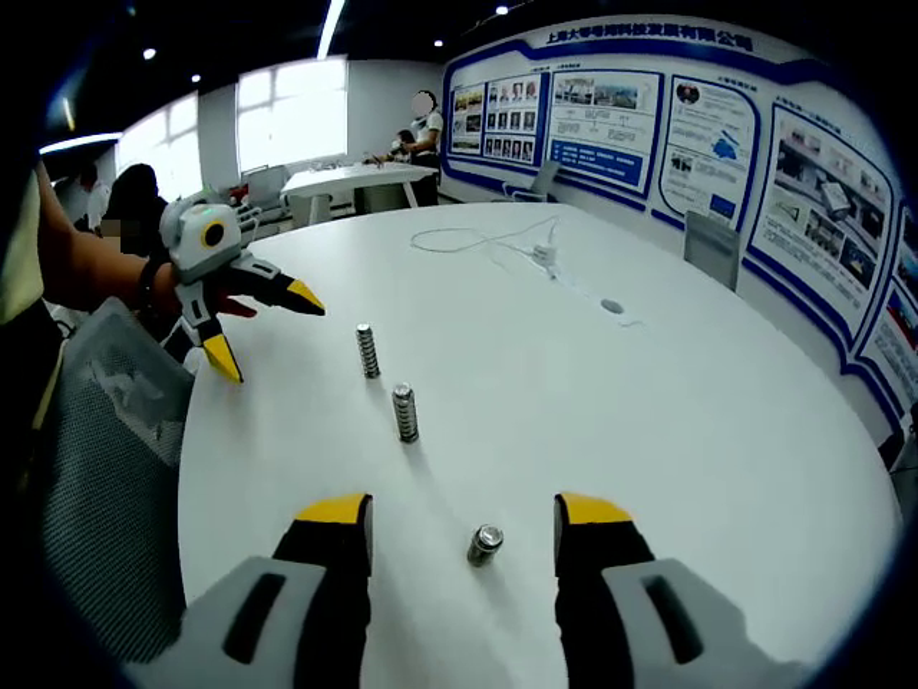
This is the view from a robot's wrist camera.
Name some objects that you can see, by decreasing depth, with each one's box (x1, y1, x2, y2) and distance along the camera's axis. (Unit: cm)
1. blue white wall poster: [450, 83, 485, 155], 310.1 cm
2. blue white wall poster: [483, 75, 541, 164], 261.7 cm
3. gray mesh chair: [502, 161, 561, 202], 239.0 cm
4. gray mesh chair: [242, 165, 290, 225], 232.8 cm
5. white table: [281, 162, 436, 225], 170.1 cm
6. white power strip: [532, 244, 557, 270], 51.8 cm
7. white table: [179, 204, 899, 688], 31.3 cm
8. metal spring cylinder: [356, 323, 380, 379], 26.5 cm
9. metal spring cylinder: [392, 383, 419, 444], 21.1 cm
10. metal spring cylinder: [466, 525, 503, 567], 13.2 cm

